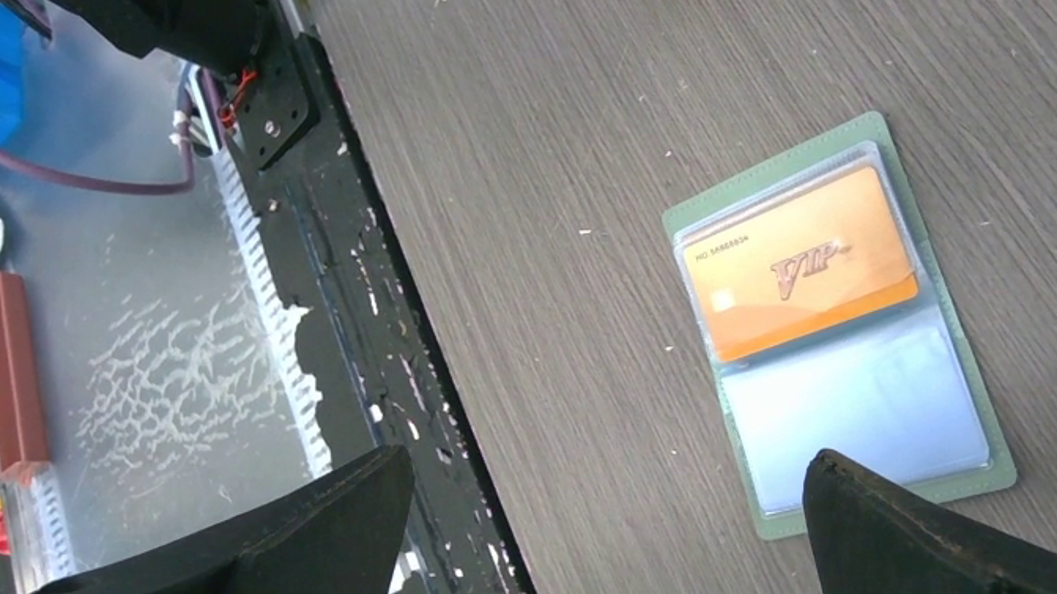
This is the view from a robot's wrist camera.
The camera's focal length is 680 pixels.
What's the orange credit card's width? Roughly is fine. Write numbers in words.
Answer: fifty-five millimetres
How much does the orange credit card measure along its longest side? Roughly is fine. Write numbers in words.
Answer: eighty-five millimetres
